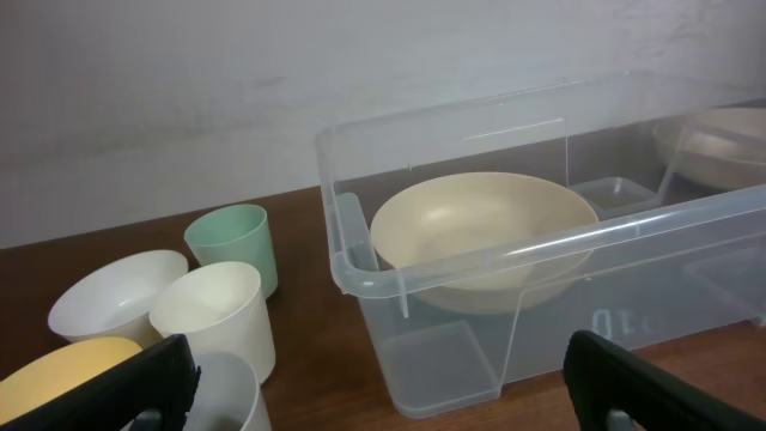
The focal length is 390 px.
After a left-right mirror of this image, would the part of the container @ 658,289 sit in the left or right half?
left
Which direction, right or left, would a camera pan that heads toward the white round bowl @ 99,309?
left
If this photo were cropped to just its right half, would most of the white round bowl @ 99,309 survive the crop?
no
